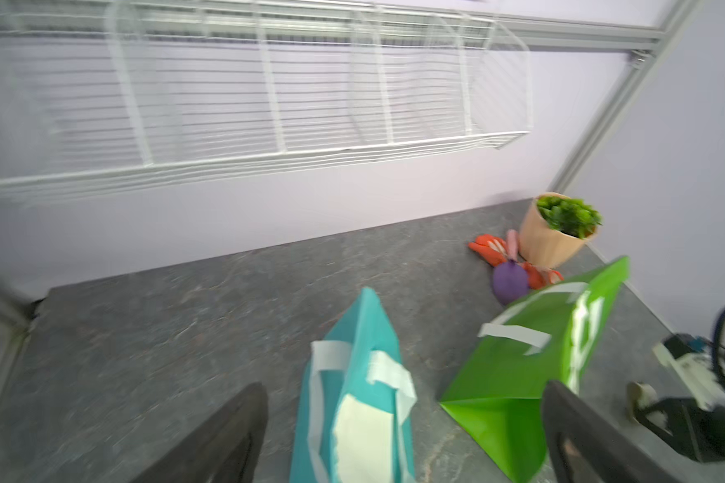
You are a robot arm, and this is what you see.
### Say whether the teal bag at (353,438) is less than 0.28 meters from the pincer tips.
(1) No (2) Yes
(2)

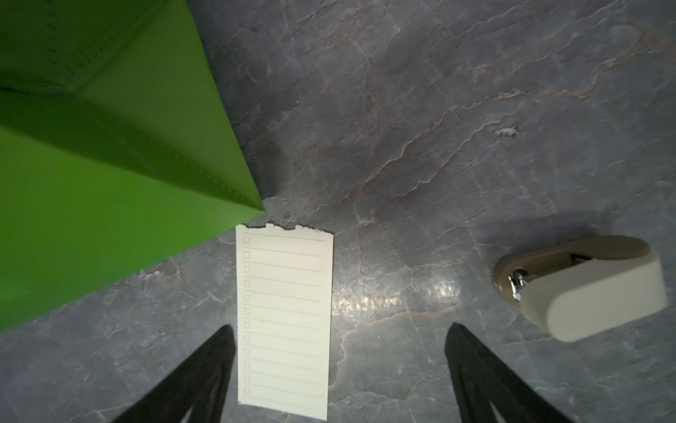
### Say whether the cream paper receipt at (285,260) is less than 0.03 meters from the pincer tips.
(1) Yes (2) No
(2)

